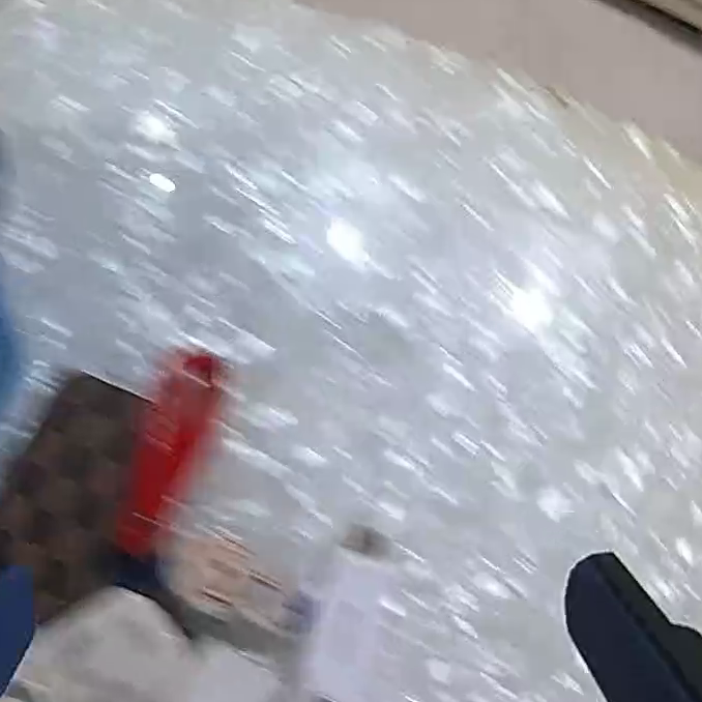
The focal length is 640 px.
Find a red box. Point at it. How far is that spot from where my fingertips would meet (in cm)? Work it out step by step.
Where the fingertips would meet: at (308, 551), depth ≈ 12.9 cm
Red box: at (173, 438), depth ≈ 25.7 cm
Forward = object depth - fingertip depth = 25.7 - 12.9 = 12.8 cm
Right of the fingertips ≈ -5.5 cm
Down from the fingertips ≈ -1.1 cm
Distance = √(forward² + right² + down²) = √(12.8² + (-5.5)² + (-1.1)²) = 14.0 cm
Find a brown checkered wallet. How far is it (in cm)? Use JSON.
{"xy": [59, 488], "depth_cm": 24.7}
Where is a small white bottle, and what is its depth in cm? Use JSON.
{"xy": [349, 622], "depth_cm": 24.4}
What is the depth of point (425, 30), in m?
1.136
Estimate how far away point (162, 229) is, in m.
0.321
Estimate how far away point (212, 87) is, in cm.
36.4
